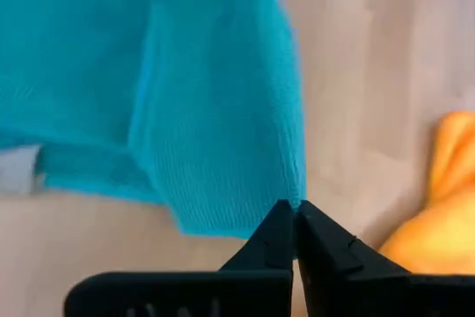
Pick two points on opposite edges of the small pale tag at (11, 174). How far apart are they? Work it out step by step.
True size ≈ 1.9 cm
Endpoints: (11, 149), (11, 195)
Size in pixels = 195 − 149 = 46 px
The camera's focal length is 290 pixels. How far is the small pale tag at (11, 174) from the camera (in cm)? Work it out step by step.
Distance from the camera = focal length × true size / size in pixels = 290 × 1.9 / 46 = 12.0 cm
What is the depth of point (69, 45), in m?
0.135
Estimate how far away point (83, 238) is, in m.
0.127
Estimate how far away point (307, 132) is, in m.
0.187
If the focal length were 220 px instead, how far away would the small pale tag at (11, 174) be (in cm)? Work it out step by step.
Distance from the camera = focal length × true size / size in pixels = 220 × 1.9 / 46 = 9.1 cm
